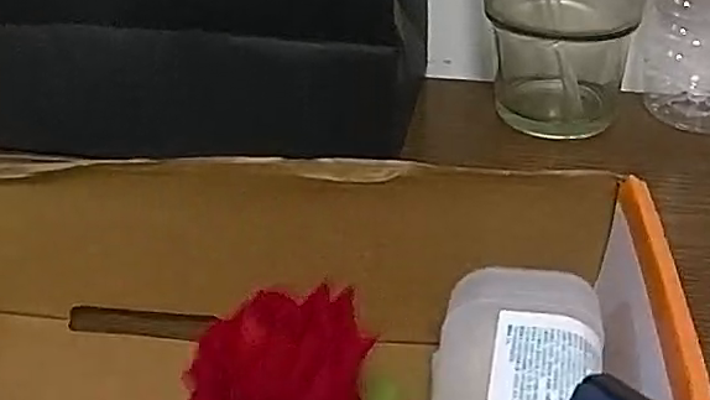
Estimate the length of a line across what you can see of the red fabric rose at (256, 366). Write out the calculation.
Physical span ~ 4.7 cm
Edge pixels: (194, 354), (359, 387)
Apparent span = sqrt((359 - 194)**2 + (387 - 354)**2) = 168 px
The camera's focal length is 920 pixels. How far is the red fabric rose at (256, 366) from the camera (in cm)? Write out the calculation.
Distance from the camera = focal length * physical span / apparent span = 920 * 4.7 / 168 = 25.7 cm
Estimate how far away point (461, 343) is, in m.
0.220
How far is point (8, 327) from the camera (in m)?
0.332
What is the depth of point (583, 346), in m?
0.211
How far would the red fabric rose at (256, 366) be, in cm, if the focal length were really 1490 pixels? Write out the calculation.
Distance from the camera = focal length * physical span / apparent span = 1490 * 4.7 / 168 = 41.7 cm
